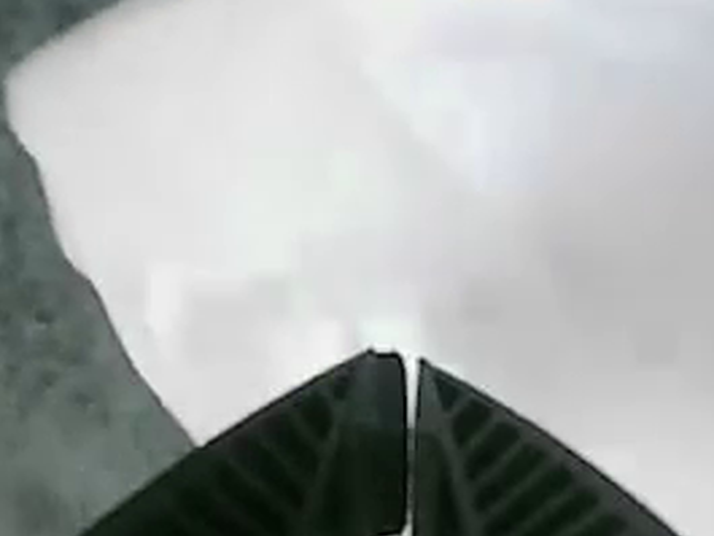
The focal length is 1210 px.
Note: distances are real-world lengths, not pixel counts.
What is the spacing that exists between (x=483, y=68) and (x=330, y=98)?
1.9 cm

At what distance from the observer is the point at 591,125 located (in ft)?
0.490

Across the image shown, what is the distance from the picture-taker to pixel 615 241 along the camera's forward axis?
15.7cm

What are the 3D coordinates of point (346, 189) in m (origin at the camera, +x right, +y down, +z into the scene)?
(-0.001, -0.010, 0.157)

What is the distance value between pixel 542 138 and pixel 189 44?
0.147 feet

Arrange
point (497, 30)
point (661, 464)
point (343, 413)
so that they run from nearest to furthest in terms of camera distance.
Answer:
point (343, 413) < point (497, 30) < point (661, 464)

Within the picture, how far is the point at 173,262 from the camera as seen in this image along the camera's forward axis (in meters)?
0.162

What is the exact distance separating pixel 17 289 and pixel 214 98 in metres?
0.041

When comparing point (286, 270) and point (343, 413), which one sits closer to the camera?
point (343, 413)

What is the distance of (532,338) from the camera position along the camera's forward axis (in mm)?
165

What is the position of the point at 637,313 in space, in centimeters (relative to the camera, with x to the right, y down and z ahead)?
(3.8, 0.6, 16.1)

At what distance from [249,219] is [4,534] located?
0.067 metres

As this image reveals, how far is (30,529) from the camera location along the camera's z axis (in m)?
0.190

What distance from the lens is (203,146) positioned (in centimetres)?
15.5

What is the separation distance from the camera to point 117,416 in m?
0.179

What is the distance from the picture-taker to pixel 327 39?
147 mm

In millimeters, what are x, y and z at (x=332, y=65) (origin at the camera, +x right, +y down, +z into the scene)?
(-3, -25, 149)

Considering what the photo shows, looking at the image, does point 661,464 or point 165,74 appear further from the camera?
point 661,464

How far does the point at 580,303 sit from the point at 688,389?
0.067ft

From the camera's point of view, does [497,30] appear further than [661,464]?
No

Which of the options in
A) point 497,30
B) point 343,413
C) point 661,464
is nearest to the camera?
point 343,413

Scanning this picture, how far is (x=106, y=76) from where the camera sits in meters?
0.151

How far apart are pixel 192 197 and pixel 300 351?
1.02 inches
